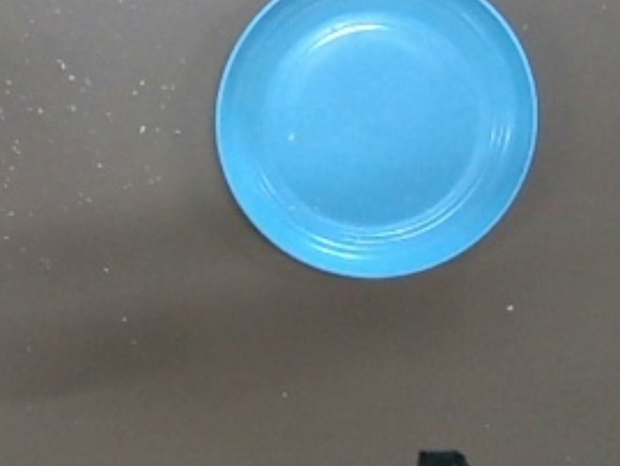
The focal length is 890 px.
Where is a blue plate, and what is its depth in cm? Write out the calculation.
Position in the image: (377, 102)
Opposite edges: (217, 119), (536, 119)
Size in pixels = 536 - 217 = 319 px
Real size ~ 19.7 cm
Depth = focal length * real size / size in pixels = 890 * 19.7 / 319 = 55.0 cm
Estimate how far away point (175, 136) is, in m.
0.576
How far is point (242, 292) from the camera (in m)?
0.589
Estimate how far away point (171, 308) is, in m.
0.591
